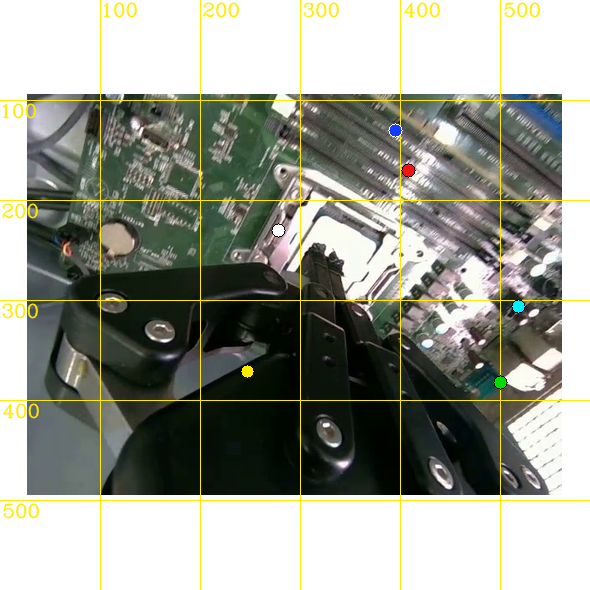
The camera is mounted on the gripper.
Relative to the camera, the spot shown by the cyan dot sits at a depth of 20.6 centimeters.
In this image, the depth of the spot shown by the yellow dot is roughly 7.8 centimeters.
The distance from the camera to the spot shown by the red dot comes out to 17.2 centimeters.
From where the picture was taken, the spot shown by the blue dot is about 16.2 centimeters away.
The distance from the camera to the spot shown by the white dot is 18.6 centimeters.
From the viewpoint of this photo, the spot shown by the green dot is 23.8 centimeters away.
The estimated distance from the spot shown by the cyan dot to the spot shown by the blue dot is 13.4 centimeters.
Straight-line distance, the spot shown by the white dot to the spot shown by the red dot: 7.6 centimeters.
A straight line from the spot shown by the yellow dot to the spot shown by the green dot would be 23.1 centimeters long.
